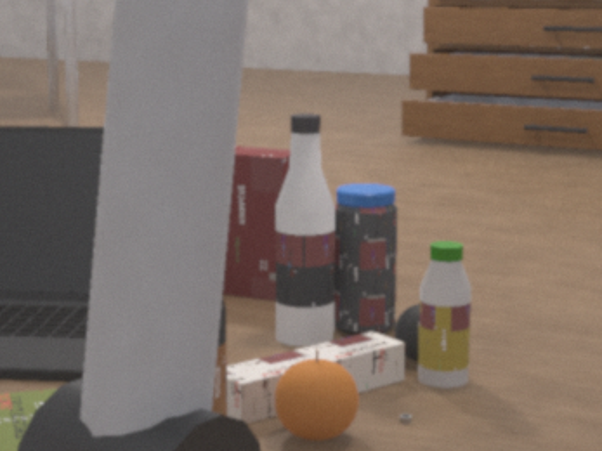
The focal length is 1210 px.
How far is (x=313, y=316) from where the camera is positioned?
1226 millimetres

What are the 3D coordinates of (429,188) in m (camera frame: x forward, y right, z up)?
(2.130, 0.225, 0.066)

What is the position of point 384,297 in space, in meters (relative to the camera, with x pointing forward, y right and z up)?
(1.258, 0.086, -0.074)

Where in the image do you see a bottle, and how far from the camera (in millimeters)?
[304, 243], 1210 millimeters

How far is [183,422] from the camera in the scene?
24.31 inches

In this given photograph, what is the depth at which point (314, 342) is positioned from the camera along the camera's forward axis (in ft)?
4.045

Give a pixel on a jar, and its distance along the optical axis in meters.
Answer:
[365, 259], 1.244 meters

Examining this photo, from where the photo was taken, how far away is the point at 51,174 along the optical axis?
1.407m

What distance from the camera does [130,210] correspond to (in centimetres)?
61.4

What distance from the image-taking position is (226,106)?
623 mm

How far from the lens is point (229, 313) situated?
4.425 ft

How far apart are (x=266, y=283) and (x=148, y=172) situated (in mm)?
792

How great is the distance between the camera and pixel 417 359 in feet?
3.835
